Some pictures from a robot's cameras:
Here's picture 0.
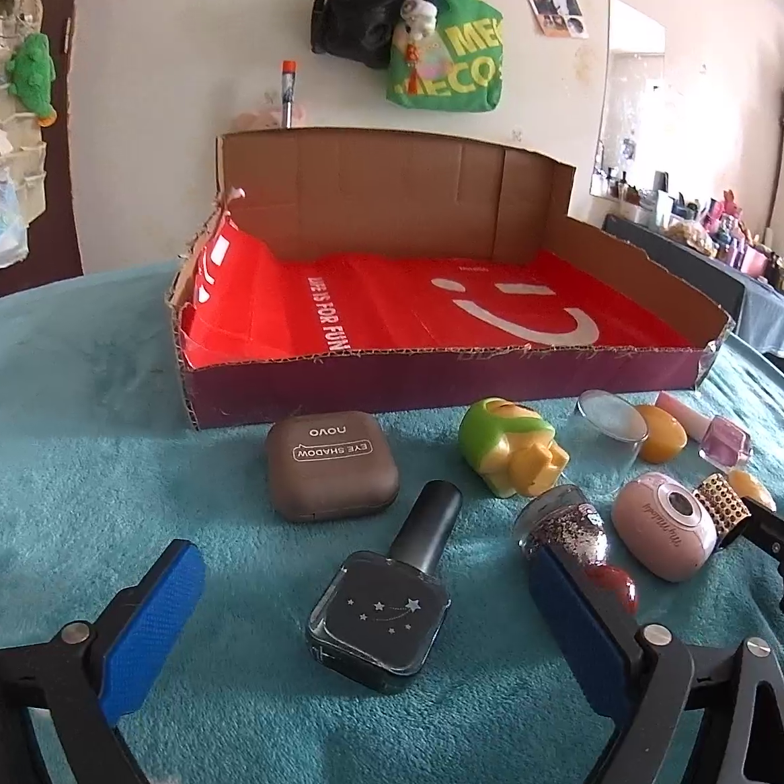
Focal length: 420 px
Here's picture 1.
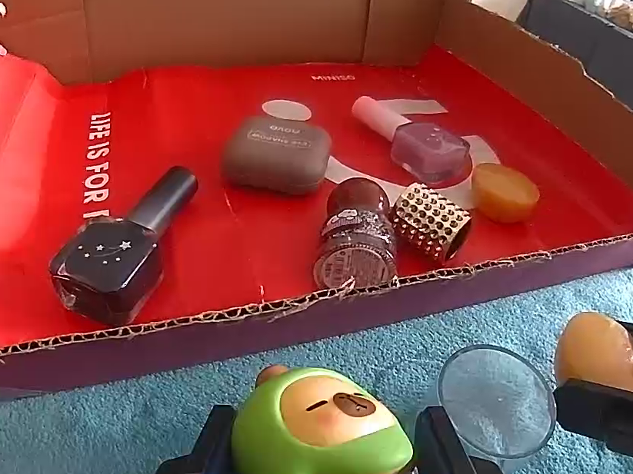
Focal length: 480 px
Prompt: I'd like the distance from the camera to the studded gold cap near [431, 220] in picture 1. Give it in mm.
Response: 191 mm

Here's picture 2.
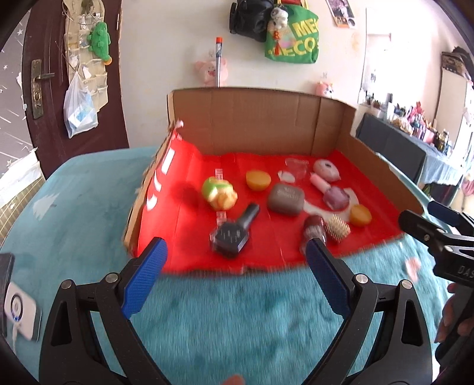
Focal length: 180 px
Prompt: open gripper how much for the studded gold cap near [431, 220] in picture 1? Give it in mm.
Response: 33 mm

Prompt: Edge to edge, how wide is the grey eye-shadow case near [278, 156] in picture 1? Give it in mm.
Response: 48 mm

